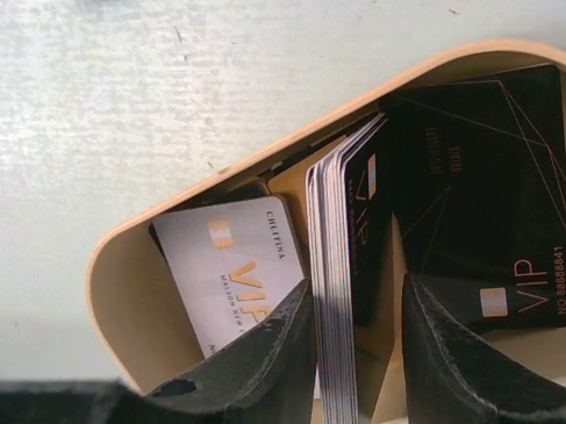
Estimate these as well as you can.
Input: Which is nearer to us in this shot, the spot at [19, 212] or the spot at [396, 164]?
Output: the spot at [396, 164]
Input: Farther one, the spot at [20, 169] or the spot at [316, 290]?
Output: the spot at [20, 169]
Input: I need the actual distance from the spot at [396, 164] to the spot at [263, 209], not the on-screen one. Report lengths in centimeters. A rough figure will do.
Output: 5cm
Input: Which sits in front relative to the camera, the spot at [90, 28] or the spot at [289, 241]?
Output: the spot at [289, 241]
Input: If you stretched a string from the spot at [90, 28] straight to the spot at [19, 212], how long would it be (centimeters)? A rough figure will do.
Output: 10cm
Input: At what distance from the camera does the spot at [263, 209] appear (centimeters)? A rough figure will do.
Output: 18cm
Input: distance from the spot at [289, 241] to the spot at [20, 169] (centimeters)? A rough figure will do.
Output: 14cm
